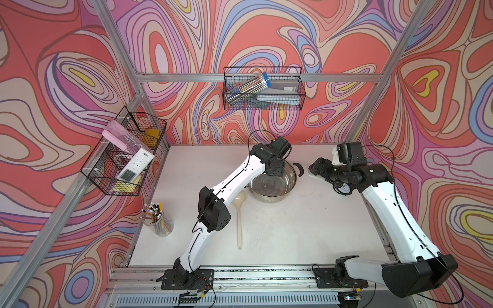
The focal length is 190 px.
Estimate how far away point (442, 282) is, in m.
0.405
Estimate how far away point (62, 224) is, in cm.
53.3
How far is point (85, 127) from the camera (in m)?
0.643
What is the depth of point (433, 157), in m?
0.677
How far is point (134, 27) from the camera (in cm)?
76.5
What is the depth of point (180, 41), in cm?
81.6
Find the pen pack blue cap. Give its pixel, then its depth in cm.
(261, 82), 79.2 cm
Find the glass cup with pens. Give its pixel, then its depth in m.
(154, 212), 0.751 m
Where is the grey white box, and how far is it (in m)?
(280, 92), 0.896 m
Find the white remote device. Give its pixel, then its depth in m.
(141, 159), 0.695 m
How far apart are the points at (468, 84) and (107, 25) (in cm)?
125.9
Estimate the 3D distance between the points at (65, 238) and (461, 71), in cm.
133.0
